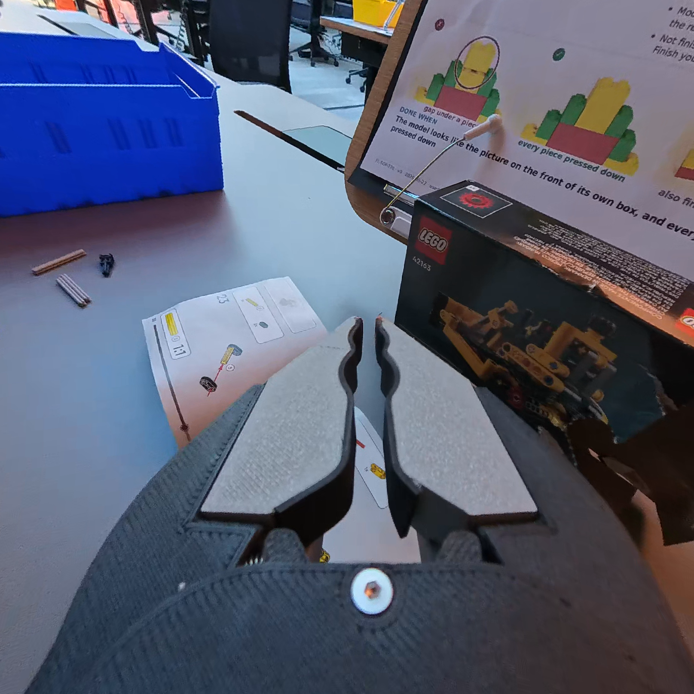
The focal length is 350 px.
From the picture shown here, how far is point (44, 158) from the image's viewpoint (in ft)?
1.070

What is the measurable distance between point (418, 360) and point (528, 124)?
206 millimetres

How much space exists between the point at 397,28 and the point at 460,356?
25.1 centimetres

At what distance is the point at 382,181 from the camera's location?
10.91 inches

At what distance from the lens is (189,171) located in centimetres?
39.2

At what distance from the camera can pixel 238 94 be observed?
2.315 feet

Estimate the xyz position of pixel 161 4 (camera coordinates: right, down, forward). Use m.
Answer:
(-1.921, -3.583, 3.852)

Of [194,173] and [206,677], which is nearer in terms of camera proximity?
[206,677]

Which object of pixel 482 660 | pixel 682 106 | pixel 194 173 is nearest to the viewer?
pixel 482 660

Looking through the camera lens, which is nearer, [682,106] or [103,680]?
[103,680]

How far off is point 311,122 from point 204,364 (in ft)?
1.963

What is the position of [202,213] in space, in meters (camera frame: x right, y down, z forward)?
(-0.151, -0.142, 0.384)

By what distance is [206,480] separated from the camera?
71 millimetres

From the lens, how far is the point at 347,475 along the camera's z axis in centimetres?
7.5

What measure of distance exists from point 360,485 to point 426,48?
0.299 metres

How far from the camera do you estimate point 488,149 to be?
0.757ft

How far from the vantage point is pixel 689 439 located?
5.45 inches

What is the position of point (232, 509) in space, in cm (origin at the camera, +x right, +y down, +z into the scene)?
(-2.1, 3.0, 6.6)

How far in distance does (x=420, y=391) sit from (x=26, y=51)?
596mm

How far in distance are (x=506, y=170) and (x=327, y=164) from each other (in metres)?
0.375

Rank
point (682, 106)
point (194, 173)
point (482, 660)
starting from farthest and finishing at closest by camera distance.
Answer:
point (194, 173)
point (682, 106)
point (482, 660)

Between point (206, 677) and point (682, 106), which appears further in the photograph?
point (682, 106)

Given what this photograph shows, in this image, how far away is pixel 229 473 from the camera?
73 millimetres
